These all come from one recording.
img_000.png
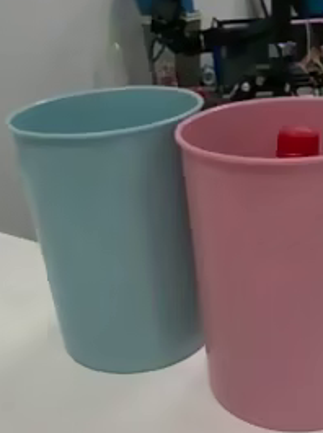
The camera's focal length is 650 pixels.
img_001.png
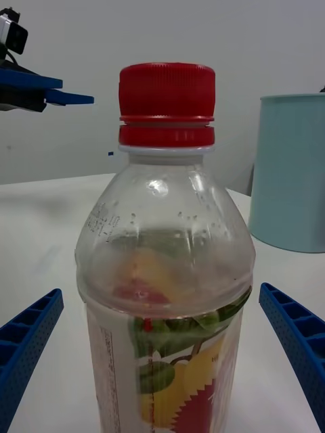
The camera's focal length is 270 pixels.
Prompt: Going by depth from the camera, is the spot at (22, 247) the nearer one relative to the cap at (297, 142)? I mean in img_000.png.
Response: No

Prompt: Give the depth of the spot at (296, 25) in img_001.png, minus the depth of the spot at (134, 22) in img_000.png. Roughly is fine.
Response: -51 centimeters

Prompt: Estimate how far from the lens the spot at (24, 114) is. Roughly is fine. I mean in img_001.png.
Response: 120 centimeters

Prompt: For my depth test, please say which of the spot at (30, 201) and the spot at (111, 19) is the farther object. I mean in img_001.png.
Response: The spot at (111, 19)

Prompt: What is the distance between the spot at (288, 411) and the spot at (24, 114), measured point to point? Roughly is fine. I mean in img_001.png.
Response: 138 centimeters

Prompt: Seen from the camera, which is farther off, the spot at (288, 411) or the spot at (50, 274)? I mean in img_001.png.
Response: The spot at (50, 274)

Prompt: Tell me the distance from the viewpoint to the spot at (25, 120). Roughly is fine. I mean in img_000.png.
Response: 58 centimeters

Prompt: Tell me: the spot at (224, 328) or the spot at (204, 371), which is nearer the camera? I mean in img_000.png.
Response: The spot at (224, 328)

